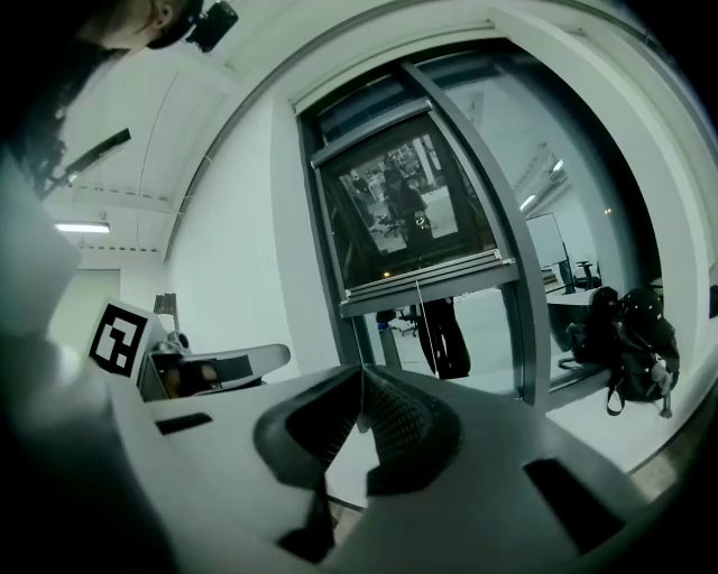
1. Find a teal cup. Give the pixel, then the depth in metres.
No teal cup in view, so I can't say.
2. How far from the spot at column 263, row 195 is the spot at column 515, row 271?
A straight line from the spot at column 515, row 271 to the spot at column 263, row 195 would be 1.021 m long.
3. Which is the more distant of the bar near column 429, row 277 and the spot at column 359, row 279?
Between the bar near column 429, row 277 and the spot at column 359, row 279, the object deeper in the scene is the spot at column 359, row 279.
